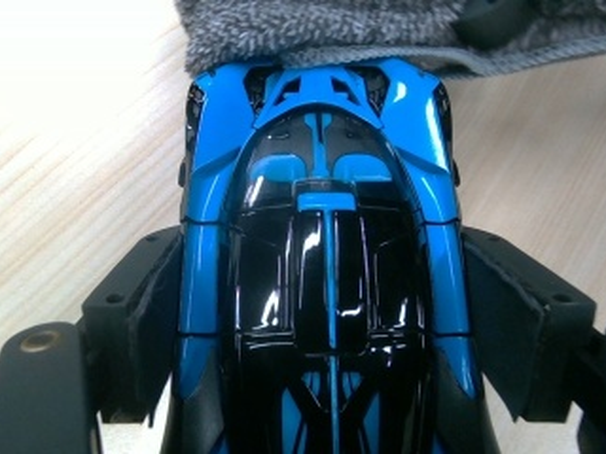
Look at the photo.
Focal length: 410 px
closer to camera (the spot at pixel (319,122) vs the spot at pixel (25,297)): The spot at pixel (319,122)
spatial distance the spot at pixel (292,417) to the spot at pixel (21,290): 144 millimeters
distance from camera to the spot at pixel (233,388): 68 millimeters
camera-nearest of the spot at pixel (601,258) and the spot at pixel (387,86): The spot at pixel (387,86)
